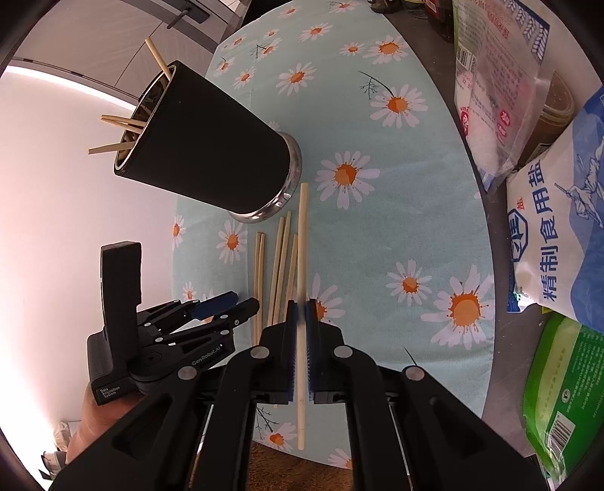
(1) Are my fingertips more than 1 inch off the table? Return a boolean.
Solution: true
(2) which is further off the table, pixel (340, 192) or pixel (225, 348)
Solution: pixel (225, 348)
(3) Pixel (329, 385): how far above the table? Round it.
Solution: 5 inches
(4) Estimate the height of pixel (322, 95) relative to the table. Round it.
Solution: 0 inches
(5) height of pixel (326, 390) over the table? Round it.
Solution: 5 inches
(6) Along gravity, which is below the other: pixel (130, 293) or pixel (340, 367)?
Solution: pixel (340, 367)
